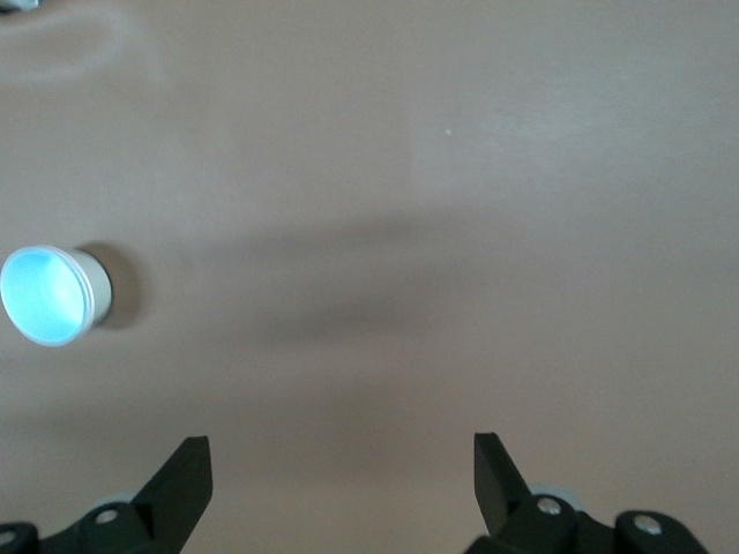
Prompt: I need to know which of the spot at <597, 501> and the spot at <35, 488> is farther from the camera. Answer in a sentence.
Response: Seen from the camera, of the spot at <597, 501> and the spot at <35, 488> the further one is the spot at <35, 488>.

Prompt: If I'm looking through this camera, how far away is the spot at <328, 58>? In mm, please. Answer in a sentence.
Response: In this image, the depth of the spot at <328, 58> is roughly 474 millimetres.

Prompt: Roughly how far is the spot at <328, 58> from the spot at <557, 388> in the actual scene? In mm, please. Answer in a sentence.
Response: The spot at <328, 58> and the spot at <557, 388> are 439 millimetres apart.

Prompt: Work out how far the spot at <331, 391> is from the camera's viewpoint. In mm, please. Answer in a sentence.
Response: The distance between the lens and the spot at <331, 391> is 556 millimetres.

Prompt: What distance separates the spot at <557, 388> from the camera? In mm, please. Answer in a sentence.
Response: The spot at <557, 388> is at a depth of 497 millimetres.

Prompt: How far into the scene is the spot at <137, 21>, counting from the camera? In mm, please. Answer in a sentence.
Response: Looking through the camera, the spot at <137, 21> is about 505 millimetres away.

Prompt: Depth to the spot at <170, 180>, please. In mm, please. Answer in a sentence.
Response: From the viewpoint of this photo, the spot at <170, 180> is 541 millimetres away.

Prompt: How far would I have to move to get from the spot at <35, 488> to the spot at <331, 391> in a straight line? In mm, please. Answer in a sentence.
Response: In the real scene, the spot at <35, 488> and the spot at <331, 391> are separated by 537 millimetres, point to point.

